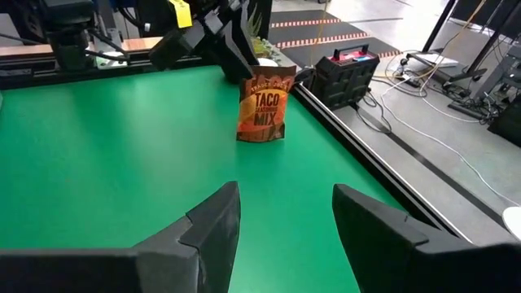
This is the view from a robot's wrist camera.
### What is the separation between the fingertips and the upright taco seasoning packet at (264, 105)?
It's 27.7 centimetres.

